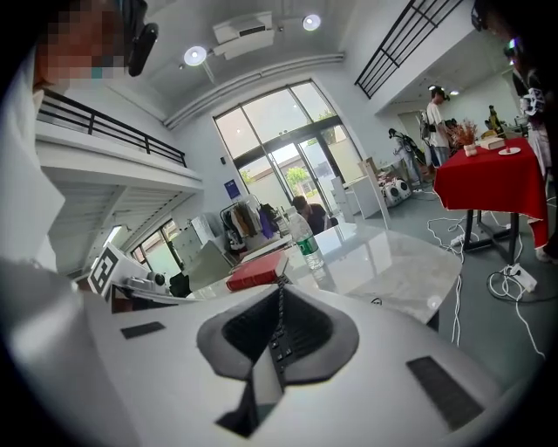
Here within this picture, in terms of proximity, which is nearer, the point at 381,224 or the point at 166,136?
the point at 381,224

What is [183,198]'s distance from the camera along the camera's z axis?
301.1 cm

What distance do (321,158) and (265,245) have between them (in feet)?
8.645

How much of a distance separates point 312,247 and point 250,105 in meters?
4.304

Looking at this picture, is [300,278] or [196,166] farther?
[196,166]

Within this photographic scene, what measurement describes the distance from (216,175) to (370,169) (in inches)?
125.42

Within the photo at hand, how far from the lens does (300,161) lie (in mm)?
3291

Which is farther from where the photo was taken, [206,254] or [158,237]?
[158,237]

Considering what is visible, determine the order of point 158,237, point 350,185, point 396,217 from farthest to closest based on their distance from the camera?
1. point 158,237
2. point 350,185
3. point 396,217

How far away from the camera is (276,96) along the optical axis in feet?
10.013

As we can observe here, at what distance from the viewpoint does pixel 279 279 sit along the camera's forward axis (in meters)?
0.435

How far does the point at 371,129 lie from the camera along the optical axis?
2.748 meters

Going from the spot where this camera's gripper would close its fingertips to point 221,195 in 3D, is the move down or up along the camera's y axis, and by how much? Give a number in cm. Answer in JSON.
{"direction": "up", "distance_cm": 60.1}

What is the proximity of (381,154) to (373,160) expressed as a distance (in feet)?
1.099

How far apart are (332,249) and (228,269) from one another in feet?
8.638

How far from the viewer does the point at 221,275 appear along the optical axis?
2.605 metres

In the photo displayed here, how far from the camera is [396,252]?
0.921ft

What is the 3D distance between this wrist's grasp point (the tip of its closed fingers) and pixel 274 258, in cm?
48.8

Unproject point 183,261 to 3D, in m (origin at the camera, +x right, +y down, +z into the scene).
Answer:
(-2.405, 1.116, 2.841)

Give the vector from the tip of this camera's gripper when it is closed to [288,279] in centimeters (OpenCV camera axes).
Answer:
(3.8, 15.4, 30.8)

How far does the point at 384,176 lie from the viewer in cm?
252.7

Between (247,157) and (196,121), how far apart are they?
188.7 cm

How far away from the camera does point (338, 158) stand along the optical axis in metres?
3.227

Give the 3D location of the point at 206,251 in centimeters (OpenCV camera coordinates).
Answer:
(-159.1, 75.8, 265.2)

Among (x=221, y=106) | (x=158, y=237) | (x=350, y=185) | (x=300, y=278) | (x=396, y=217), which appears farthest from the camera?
(x=158, y=237)

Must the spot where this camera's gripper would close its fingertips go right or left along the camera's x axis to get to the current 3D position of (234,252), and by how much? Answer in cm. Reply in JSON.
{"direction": "left", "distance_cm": 106.3}

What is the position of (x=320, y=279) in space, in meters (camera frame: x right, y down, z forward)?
(0.122, 0.184, 0.360)
